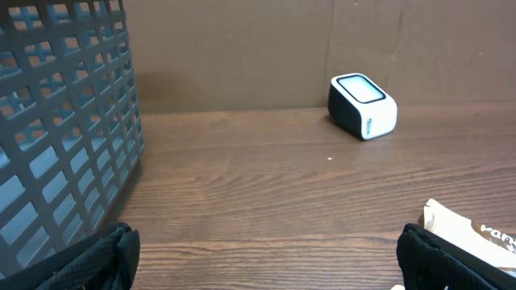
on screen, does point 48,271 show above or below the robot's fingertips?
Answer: below
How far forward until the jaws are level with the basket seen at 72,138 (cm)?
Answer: 13.9
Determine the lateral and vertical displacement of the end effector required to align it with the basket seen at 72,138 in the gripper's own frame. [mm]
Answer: left: 165 / down: 24
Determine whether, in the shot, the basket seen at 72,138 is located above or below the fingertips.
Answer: above
